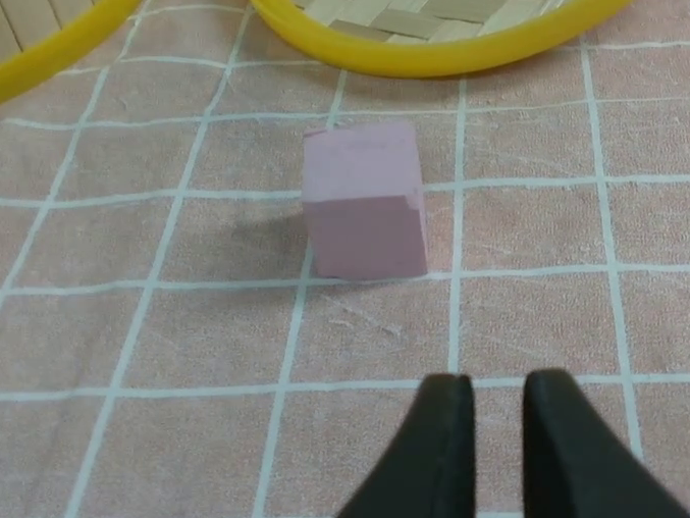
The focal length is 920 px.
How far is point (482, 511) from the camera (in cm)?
23.2
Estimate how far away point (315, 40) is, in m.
0.375
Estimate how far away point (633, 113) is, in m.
0.336
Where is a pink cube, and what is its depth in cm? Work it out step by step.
Position in the image: (361, 192)
Edge pixels: (356, 125), (370, 278)
Apparent size = sqrt((370 - 356)**2 + (278 - 125)**2) = 154 px
Actual size ~ 4.8 cm
Distance from the camera = focal length * actual size / apparent size = 920 * 4.8 / 154 = 28.7 cm
